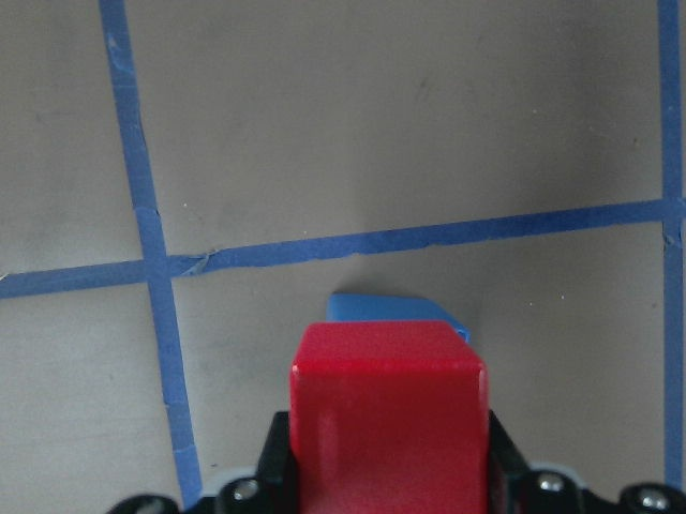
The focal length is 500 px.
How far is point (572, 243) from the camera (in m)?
0.23
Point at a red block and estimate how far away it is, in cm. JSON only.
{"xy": [388, 419], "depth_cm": 12.4}
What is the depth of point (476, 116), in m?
0.22
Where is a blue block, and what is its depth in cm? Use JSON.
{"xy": [390, 308], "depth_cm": 21.7}
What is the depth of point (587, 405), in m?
0.24
